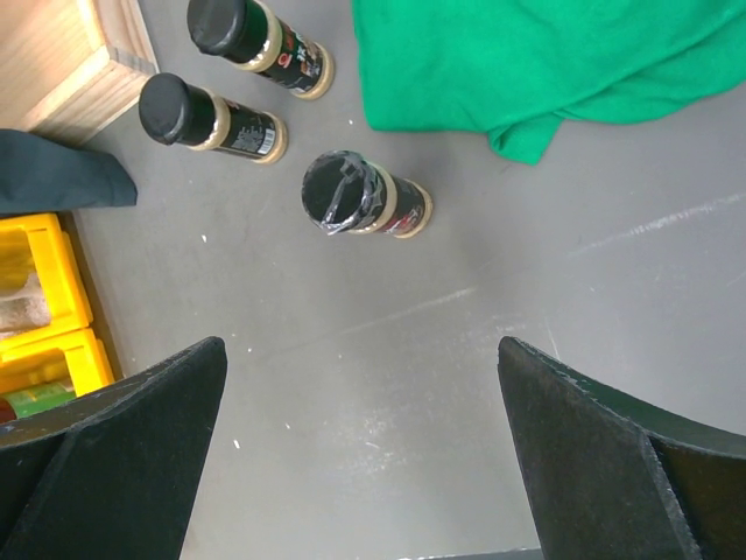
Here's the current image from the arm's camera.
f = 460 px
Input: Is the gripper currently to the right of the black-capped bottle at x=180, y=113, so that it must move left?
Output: Yes.
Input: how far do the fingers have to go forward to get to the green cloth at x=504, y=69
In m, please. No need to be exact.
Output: 0.19 metres.
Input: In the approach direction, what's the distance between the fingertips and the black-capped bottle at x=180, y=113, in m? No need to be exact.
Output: I'd say 0.17 metres.
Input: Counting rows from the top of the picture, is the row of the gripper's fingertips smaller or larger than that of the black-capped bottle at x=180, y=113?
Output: The row number is larger for the gripper's fingertips.
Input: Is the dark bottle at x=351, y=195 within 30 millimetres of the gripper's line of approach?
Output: Yes.
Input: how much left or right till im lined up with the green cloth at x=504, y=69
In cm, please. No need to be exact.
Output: About 8 centimetres right, I think.
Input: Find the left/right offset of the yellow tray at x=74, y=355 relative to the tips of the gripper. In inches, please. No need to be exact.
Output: Something like 11 inches left.
